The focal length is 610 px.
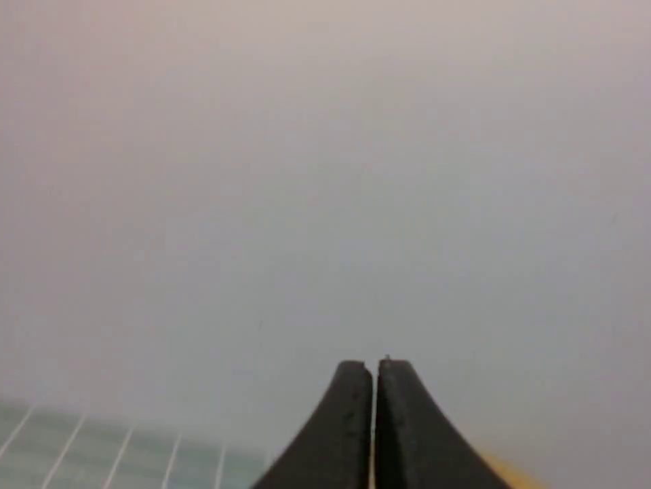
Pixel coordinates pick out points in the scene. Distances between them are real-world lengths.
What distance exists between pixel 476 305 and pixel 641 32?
0.293m

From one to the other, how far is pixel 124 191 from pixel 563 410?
1.641 ft

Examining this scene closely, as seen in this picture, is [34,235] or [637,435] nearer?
[34,235]

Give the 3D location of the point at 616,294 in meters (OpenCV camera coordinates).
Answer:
(0.299, 0.051, 0.615)

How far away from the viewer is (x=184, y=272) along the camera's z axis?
576mm

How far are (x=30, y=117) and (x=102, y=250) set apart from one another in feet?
0.406

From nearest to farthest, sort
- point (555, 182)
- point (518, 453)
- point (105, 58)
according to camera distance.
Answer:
point (105, 58), point (555, 182), point (518, 453)

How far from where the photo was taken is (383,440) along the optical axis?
0.105 meters

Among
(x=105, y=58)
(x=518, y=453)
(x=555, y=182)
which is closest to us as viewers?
(x=105, y=58)

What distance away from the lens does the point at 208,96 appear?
0.532 metres

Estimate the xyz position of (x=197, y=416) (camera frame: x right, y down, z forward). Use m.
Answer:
(-0.128, 0.173, 0.625)

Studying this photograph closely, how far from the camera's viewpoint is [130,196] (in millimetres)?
551

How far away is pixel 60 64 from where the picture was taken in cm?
51.7

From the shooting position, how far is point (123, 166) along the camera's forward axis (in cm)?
54.3

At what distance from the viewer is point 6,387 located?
1.977 ft

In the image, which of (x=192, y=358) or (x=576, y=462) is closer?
(x=192, y=358)

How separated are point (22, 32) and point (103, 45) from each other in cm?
6.1

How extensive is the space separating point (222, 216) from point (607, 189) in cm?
36.8

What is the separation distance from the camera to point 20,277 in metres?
0.565

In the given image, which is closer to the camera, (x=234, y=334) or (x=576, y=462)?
(x=234, y=334)

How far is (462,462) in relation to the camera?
0.259ft

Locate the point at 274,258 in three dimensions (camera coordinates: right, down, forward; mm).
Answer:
(-47, 13, 578)

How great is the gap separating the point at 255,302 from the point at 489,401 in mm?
272
